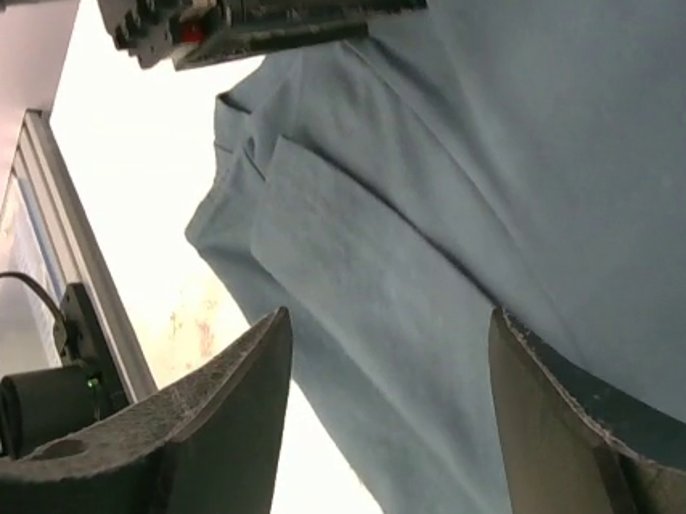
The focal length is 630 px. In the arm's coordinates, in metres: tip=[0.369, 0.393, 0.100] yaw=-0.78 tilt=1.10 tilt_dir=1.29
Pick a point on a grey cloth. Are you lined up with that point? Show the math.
Grey cloth: at (627, 140)
Spot straight below the gripper: (562, 308)
Gap right in the image ≈ 0.024 m
Gap up in the image ≈ 0.054 m
Image right, in the arm's axes = (cos(yaw), sin(yaw)) = (cos(-0.78), sin(-0.78)) = (0.711, -0.703)
Image up, in the arm's axes = (-sin(yaw), cos(yaw)) = (0.703, 0.711)
Move = gap right × image right + gap up × image up = 0.024 × (0.711, -0.703) + 0.054 × (0.703, 0.711) = (0.055, 0.022) m
Goal = tip + move = (0.369, 0.393) + (0.055, 0.022) = (0.424, 0.415) m
Length of the move = √(0.055² + 0.022²) = 0.059 m
Lined up (within 0.02 m)? 0.059 ≥ 0.02, so no
